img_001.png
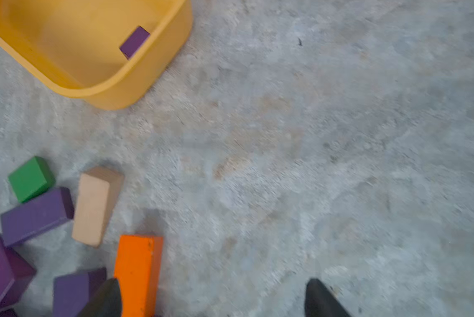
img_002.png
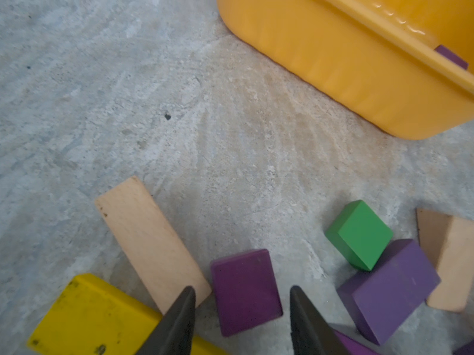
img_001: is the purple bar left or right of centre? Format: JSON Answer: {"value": "left"}
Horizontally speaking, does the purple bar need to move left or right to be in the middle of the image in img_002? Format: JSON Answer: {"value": "left"}
